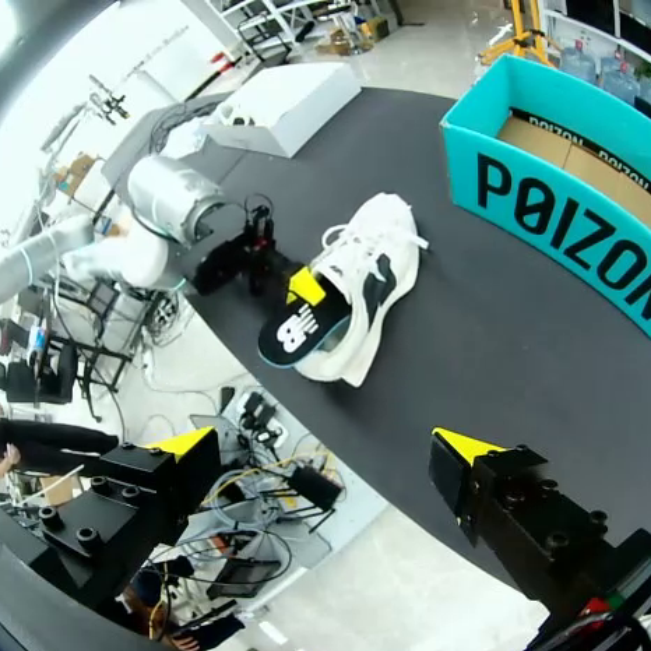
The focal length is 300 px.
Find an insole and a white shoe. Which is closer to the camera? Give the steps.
Insole: pixel (298, 328), depth: about 31.3 cm
White shoe: pixel (369, 259), depth: about 35.1 cm
Compare the depths: 31.3 < 35.1
Answer: insole
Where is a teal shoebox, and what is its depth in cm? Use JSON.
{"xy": [555, 161], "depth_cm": 33.3}
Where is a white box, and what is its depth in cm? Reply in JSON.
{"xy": [266, 112], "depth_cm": 65.8}
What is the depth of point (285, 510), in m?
1.007
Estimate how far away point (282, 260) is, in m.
0.339
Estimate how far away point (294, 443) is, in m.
1.097
